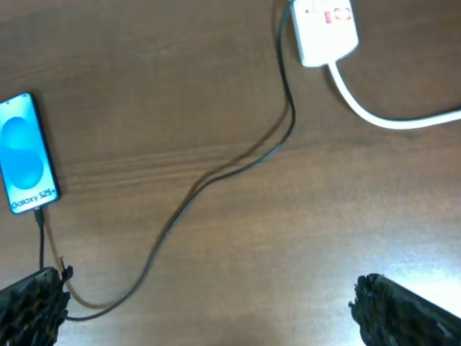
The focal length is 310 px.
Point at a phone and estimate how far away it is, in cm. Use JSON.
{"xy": [26, 167], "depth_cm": 42.5}
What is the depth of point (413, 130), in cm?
36.5
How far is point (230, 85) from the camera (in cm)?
40.0
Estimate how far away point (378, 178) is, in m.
0.366
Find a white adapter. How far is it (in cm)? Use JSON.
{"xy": [325, 25], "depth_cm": 36.3}
